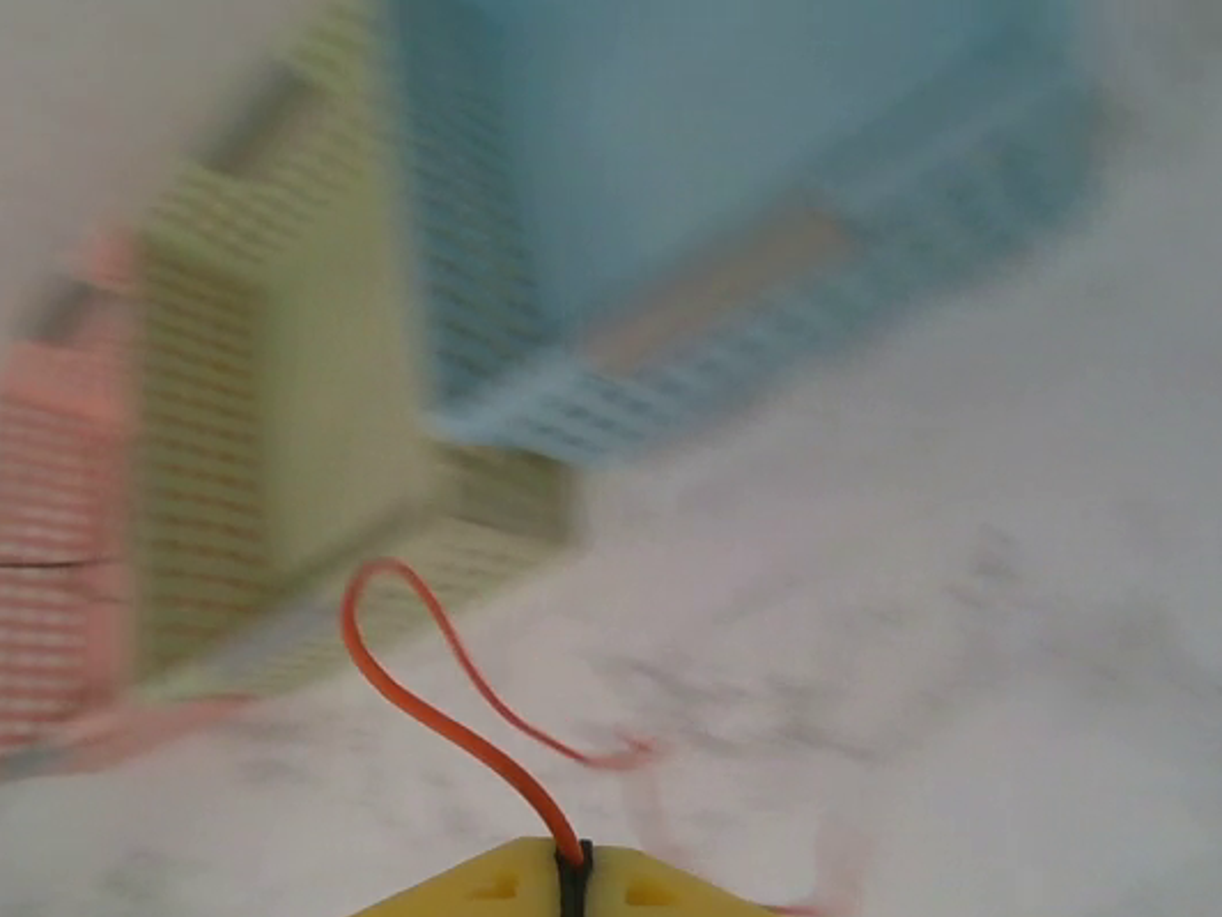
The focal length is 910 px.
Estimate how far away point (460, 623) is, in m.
0.396
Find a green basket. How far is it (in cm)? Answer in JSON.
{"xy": [292, 467], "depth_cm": 49.4}
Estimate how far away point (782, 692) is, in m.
0.297
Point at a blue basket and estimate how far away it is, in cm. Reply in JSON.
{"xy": [602, 134], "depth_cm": 39.2}
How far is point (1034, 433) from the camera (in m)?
0.262
